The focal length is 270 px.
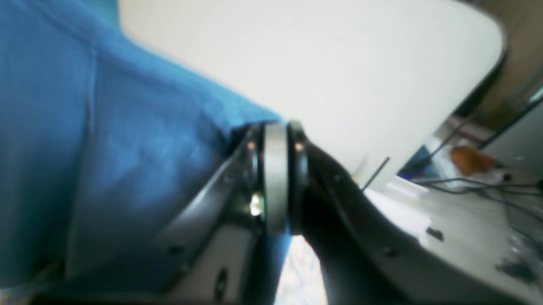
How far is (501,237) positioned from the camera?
0.79 m

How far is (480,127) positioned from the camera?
126.5 centimetres

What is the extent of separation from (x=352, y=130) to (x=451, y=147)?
694mm

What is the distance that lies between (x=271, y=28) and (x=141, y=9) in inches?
10.90

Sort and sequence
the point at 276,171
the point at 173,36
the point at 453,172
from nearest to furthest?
1. the point at 276,171
2. the point at 173,36
3. the point at 453,172

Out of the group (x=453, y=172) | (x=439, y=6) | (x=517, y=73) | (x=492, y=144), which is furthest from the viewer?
(x=517, y=73)

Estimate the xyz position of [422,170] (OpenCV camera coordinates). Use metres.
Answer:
(0.502, 0.061, 0.887)

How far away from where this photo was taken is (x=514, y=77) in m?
1.65

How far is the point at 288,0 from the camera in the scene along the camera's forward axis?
18.79 inches

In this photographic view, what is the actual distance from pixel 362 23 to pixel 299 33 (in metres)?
0.12

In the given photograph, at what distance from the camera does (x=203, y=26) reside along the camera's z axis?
55.6cm

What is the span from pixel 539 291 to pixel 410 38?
76.1cm

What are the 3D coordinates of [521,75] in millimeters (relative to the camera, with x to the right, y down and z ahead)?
(1554, -477, 1625)

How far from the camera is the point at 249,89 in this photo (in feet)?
2.07

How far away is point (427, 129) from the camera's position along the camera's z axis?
22.01 inches

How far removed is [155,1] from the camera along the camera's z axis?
0.55 m

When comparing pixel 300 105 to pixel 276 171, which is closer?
pixel 276 171

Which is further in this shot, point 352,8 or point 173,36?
point 173,36

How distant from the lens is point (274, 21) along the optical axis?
508mm

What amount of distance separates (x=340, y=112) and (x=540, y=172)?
24.72 inches

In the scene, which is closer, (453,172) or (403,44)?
(403,44)

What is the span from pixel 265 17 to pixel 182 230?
520 millimetres

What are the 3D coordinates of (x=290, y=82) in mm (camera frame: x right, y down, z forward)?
(42, -149, 584)
